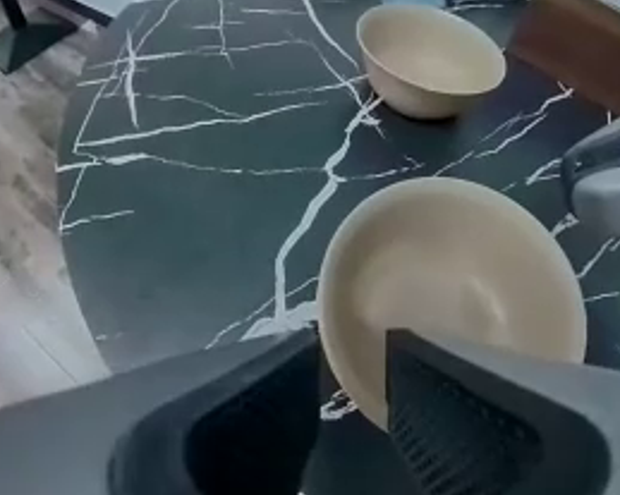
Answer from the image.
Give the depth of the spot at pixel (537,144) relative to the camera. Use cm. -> about 25.3 cm
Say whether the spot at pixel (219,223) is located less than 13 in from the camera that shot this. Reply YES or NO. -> YES
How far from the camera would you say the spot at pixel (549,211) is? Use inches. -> about 8.9 in
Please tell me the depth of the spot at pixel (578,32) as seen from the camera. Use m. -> about 0.244 m
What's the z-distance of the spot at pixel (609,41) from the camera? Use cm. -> about 23.1 cm
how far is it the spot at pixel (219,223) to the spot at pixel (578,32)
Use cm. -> about 35.7 cm
